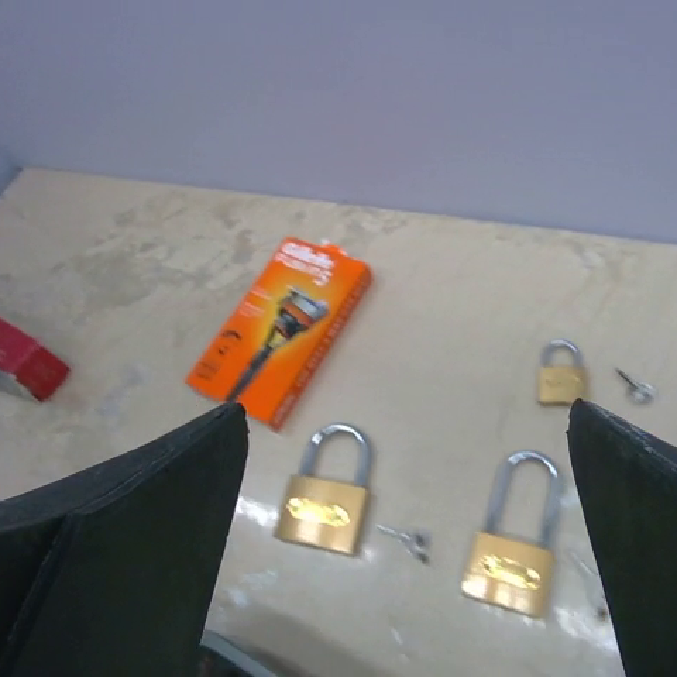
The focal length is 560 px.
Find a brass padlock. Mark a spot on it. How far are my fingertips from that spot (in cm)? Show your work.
Where the fingertips would meet: at (405, 414), depth ≈ 14.9 cm
Brass padlock: at (322, 511), depth ≈ 43.0 cm
Forward = object depth − fingertip depth = 43.0 − 14.9 = 28.1 cm
Right of the fingertips ≈ -6.7 cm
Down from the fingertips ≈ 11.0 cm
Straight-line distance = √(forward² + right² + down²) = √(28.1² + (-6.7)² + 11.0²) = 30.9 cm
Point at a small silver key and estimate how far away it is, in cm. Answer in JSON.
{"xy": [642, 394], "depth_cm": 43.7}
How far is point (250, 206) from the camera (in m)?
0.626
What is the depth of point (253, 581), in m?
0.427
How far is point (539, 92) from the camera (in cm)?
41.3
